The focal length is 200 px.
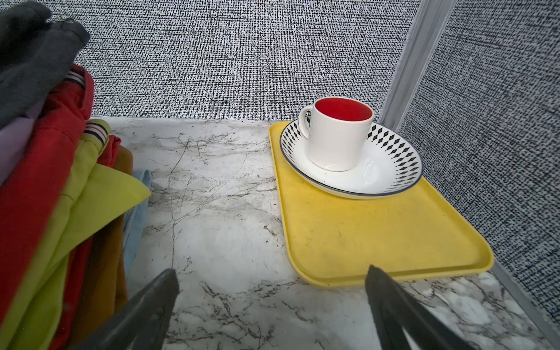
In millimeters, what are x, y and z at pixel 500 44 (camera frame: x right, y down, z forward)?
(329, -168, 282)

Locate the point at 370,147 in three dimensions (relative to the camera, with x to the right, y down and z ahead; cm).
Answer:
(17.1, -3.8, 34.5)

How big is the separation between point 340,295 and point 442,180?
1.053ft

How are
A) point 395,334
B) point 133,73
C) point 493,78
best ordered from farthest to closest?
1. point 133,73
2. point 493,78
3. point 395,334

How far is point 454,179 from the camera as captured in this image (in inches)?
13.28

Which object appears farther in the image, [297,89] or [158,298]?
[297,89]

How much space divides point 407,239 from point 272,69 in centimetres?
36.1

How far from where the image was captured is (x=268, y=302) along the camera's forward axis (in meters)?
0.176

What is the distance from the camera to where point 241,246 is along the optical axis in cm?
21.6

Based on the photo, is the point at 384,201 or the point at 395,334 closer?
the point at 395,334

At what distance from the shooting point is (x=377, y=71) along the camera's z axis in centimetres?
42.0

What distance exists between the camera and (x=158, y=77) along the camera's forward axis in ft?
1.338

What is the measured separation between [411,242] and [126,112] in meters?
0.575

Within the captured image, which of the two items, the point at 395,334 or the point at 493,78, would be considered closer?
the point at 395,334

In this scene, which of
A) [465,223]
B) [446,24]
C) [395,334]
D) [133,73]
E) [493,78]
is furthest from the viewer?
[133,73]

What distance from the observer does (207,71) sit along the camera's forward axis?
0.405m

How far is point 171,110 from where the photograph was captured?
1.468 ft

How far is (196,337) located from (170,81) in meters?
0.424

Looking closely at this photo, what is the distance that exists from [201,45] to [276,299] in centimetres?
41.5

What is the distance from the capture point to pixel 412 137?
1.420 ft

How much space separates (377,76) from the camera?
42.8 centimetres

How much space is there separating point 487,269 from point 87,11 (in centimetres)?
67.6

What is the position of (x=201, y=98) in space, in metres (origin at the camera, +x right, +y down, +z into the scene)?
(-0.158, -0.148, 0.434)
